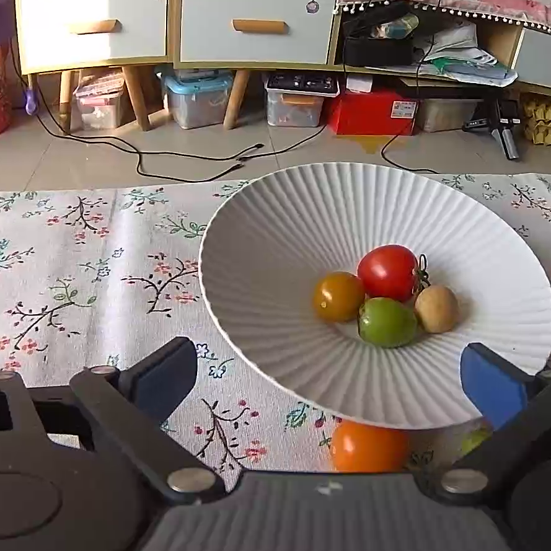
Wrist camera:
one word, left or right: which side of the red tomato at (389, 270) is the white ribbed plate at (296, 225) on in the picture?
left
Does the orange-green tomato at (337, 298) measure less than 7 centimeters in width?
yes
